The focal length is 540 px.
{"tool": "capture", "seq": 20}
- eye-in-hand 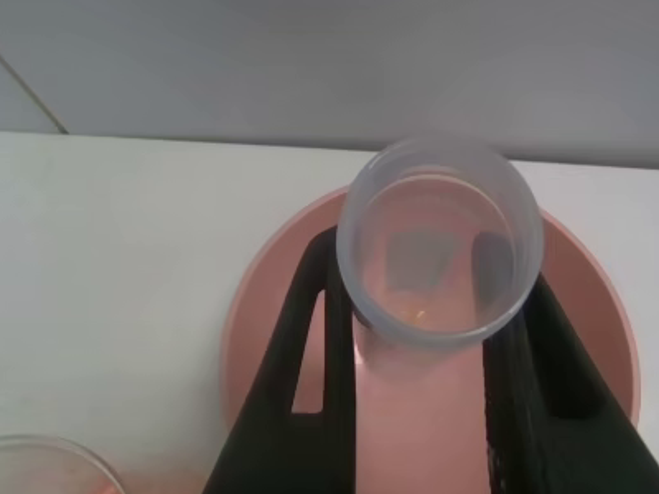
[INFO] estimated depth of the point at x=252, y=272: 20.5 centimetres
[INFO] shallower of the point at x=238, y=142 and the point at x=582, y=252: the point at x=582, y=252
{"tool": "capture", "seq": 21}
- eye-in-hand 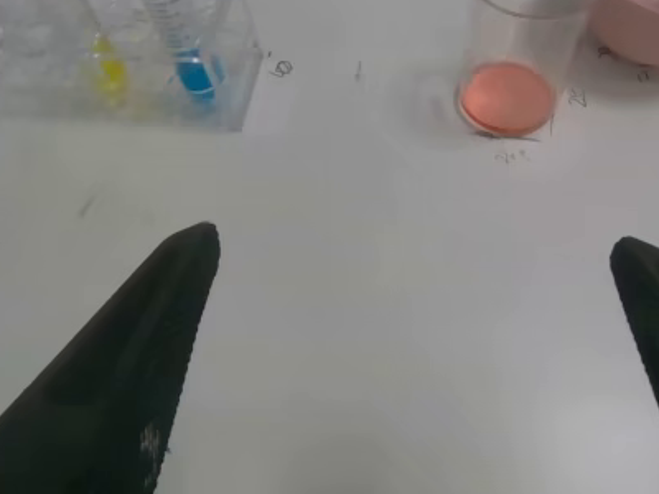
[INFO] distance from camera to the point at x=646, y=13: 33.3 centimetres
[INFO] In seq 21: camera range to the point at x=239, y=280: 35.9 centimetres
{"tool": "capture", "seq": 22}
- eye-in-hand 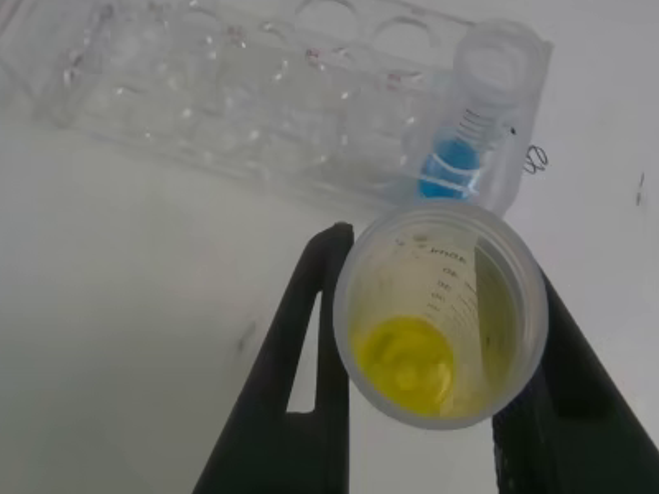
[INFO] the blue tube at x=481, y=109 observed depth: 18.2 centimetres
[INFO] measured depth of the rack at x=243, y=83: 30.6 centimetres
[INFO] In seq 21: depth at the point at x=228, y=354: 33.6 centimetres
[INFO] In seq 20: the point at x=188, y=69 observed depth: 26.7 centimetres
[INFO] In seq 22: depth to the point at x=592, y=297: 27.2 centimetres
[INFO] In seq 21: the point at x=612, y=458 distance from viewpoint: 27.8 centimetres
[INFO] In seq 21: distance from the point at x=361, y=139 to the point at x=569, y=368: 21.5 centimetres
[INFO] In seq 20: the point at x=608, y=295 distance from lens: 18.7 centimetres
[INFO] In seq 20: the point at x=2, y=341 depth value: 27.8 centimetres
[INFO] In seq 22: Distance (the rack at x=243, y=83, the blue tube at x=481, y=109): 16.5 centimetres
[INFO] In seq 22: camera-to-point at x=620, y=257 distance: 27.9 centimetres
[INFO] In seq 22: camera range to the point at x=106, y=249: 28.3 centimetres
